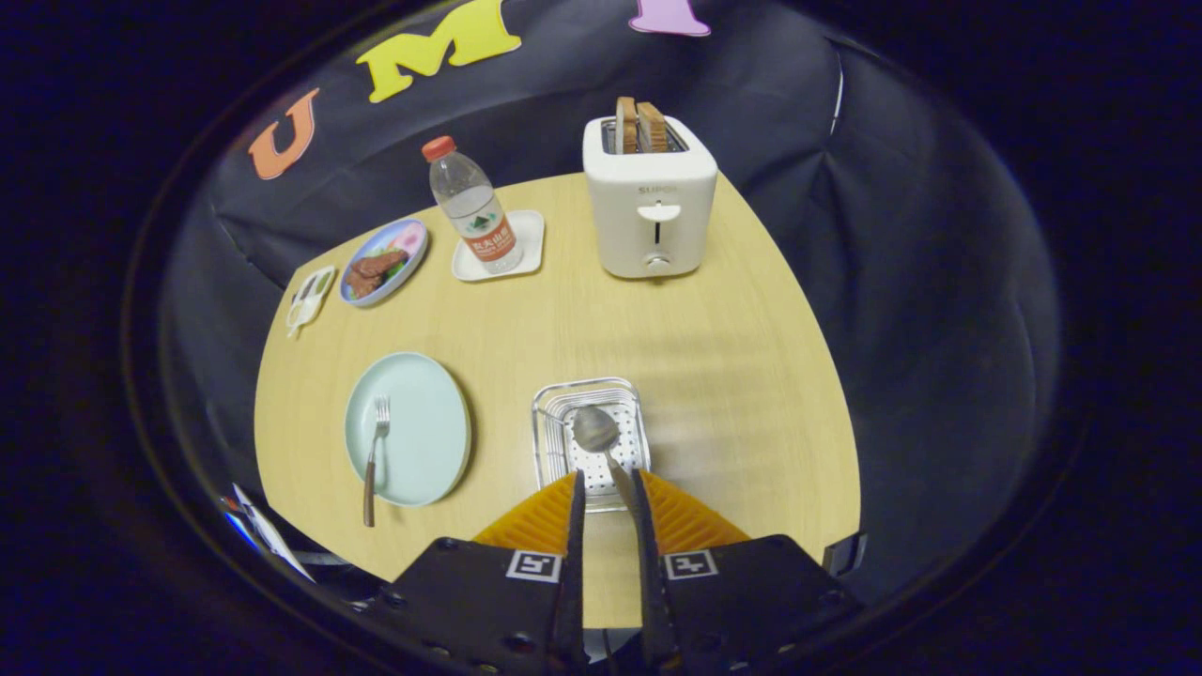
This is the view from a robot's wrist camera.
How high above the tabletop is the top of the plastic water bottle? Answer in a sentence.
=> It reaches 21.5 centimetres.
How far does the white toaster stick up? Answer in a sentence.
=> I'd say 17.3 centimetres.
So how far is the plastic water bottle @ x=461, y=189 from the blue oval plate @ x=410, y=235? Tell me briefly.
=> Around 29.5 centimetres.
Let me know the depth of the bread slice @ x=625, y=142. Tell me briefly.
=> Somewhere near 24.5 centimetres.
